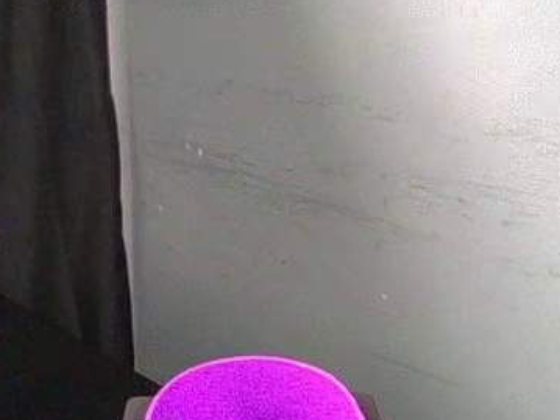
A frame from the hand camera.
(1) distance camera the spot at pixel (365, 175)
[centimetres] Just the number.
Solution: 79.3
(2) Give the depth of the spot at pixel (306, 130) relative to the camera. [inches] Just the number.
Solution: 32.4
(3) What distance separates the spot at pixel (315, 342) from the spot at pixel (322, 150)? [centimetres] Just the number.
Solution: 28.4
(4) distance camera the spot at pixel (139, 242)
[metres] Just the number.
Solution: 1.062
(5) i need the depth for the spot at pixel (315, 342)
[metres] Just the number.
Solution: 0.907
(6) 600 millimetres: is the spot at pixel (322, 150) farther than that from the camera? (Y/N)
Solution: Y.
